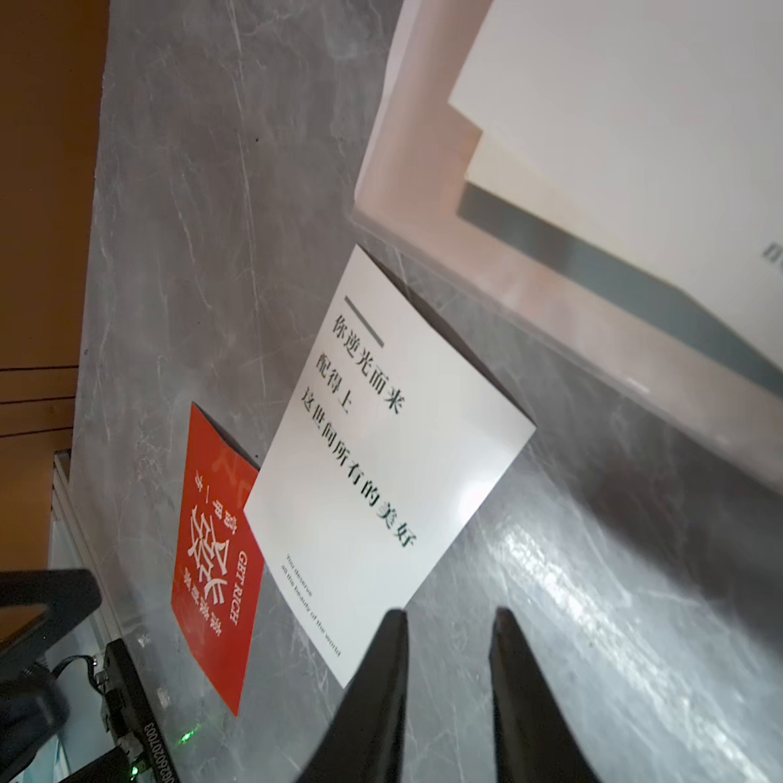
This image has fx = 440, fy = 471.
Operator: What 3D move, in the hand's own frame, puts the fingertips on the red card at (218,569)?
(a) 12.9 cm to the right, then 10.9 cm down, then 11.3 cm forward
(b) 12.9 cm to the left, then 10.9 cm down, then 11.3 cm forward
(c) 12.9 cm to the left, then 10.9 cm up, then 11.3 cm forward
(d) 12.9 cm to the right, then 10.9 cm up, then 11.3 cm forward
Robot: (b)
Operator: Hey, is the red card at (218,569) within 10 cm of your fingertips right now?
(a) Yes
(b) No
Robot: (b)
